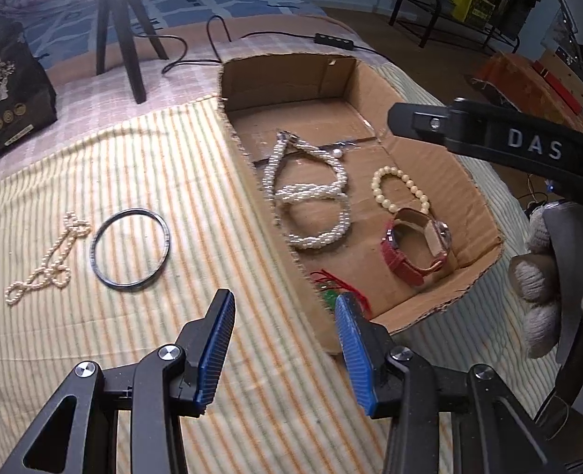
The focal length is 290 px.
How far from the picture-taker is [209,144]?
264mm

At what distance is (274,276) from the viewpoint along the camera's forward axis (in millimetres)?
215

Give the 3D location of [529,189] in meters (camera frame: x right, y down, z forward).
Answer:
(0.995, -0.181, 0.888)

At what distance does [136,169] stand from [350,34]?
0.47 metres

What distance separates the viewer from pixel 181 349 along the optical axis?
77 mm

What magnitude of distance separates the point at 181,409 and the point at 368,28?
1.91 meters

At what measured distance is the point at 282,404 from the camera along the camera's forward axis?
17.3cm

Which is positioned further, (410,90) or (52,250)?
(410,90)

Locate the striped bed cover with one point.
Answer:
(25, 351)

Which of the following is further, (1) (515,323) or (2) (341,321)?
(1) (515,323)

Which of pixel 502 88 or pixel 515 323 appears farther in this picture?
pixel 502 88

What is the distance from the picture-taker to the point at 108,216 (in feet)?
0.69

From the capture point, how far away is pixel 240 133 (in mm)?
266

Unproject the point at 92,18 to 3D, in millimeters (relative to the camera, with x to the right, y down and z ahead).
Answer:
(-512, -560, 447)

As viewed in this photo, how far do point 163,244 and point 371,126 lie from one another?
0.823ft

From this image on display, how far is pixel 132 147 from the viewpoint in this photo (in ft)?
0.81

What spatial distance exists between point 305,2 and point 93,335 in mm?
855

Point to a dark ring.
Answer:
(130, 249)

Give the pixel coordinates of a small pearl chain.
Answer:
(48, 259)

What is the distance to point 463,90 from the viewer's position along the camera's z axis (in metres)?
1.20
